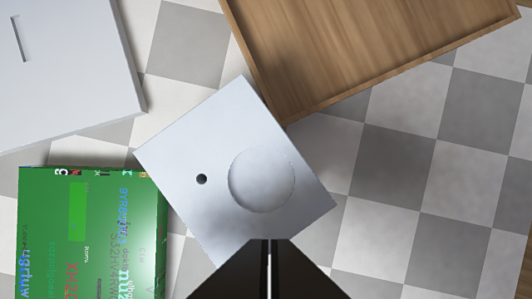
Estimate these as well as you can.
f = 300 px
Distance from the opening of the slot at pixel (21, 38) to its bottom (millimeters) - 3 millimetres
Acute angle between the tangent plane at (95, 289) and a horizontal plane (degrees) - 0°
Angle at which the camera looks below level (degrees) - 89°
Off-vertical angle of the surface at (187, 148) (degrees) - 90°
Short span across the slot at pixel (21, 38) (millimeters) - 7 millimetres
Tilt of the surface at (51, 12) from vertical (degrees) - 90°
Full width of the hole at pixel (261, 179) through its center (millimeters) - 32 millimetres
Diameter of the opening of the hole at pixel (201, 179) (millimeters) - 5 millimetres
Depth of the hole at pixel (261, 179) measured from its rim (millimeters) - 4 millimetres
